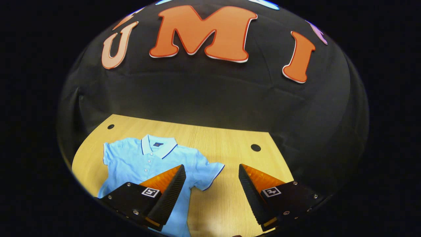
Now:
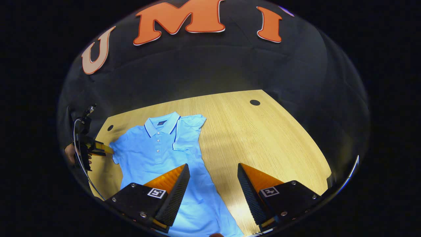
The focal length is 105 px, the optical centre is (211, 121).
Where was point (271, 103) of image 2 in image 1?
[272, 151]
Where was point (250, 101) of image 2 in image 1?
[252, 145]
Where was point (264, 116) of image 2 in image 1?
[259, 163]
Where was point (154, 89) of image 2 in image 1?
[161, 107]
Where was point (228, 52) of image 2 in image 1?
[244, 89]
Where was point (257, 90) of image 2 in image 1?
[264, 132]
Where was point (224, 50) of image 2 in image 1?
[241, 86]
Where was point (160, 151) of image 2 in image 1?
[147, 172]
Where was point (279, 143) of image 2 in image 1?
hidden
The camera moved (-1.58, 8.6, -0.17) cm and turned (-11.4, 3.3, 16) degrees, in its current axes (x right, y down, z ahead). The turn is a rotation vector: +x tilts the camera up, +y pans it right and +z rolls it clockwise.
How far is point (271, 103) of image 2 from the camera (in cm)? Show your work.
In image 1: (272, 151)
Lens distortion: too large to triangulate
Estimated depth ≈ 47.1 cm
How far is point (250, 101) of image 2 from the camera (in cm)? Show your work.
In image 1: (252, 145)
Lens distortion: too large to triangulate
Estimated depth ≈ 49.4 cm
